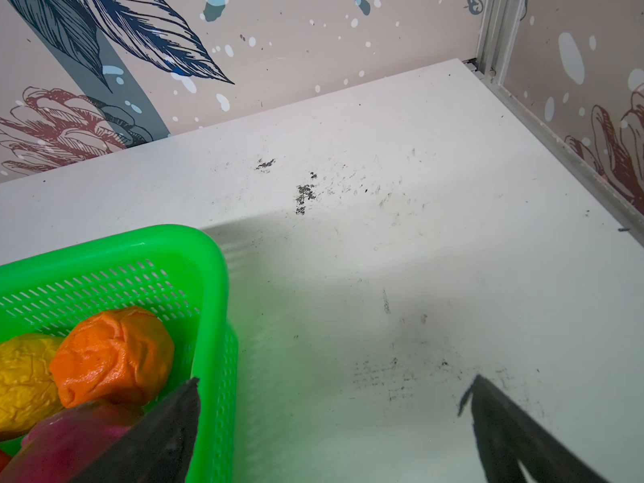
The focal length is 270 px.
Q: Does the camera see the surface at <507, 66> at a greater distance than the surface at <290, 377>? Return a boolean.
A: true
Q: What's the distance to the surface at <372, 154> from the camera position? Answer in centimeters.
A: 35.0 cm
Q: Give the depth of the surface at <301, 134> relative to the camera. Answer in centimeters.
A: 41.0 cm
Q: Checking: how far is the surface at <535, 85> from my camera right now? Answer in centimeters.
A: 37.4 cm
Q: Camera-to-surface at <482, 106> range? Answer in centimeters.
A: 35.5 cm
